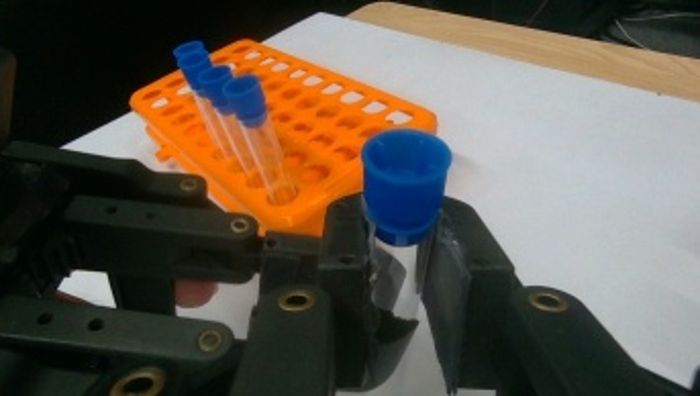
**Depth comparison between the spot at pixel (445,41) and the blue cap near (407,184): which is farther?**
spot at pixel (445,41)

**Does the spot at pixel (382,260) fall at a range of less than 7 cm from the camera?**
nope

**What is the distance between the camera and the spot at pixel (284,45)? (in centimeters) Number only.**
51.4

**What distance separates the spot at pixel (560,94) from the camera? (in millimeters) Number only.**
340

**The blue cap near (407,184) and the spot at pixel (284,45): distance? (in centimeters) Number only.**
48.7

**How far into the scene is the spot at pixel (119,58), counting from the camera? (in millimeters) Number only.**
934

